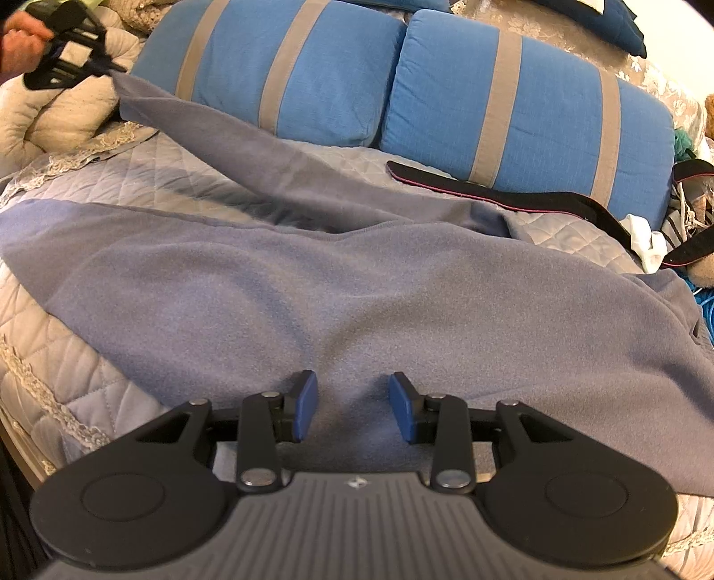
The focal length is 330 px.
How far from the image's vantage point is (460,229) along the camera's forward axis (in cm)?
21.2

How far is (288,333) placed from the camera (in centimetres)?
14.9

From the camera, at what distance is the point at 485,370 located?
0.147 m

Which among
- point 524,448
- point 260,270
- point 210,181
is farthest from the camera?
point 210,181

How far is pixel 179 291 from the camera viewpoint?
0.512 ft

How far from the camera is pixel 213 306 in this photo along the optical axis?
15.0cm

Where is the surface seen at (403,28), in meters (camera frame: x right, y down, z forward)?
(0.099, -0.543, 0.488)

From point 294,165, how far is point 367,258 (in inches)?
4.46

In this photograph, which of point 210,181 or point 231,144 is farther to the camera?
point 210,181

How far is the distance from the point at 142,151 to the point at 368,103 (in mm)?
413

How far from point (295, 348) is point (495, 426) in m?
0.091

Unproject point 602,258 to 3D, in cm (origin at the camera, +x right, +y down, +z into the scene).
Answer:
(34.5, -6.0, 36.3)

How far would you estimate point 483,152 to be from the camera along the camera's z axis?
48.3 centimetres

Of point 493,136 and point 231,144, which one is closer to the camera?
point 231,144

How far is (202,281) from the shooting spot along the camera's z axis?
163 mm

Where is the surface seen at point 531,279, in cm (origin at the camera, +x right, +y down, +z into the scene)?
(11.1, -1.3, 18.6)

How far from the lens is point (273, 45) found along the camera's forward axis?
472 millimetres

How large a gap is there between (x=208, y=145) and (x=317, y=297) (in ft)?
0.704

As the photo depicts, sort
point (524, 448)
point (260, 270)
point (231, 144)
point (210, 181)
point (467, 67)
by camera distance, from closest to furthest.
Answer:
point (524, 448)
point (260, 270)
point (231, 144)
point (210, 181)
point (467, 67)

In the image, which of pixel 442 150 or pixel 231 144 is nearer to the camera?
pixel 231 144

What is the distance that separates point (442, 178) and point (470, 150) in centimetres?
9.0

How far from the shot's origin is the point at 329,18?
0.459 metres

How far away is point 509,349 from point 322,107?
52.5 centimetres
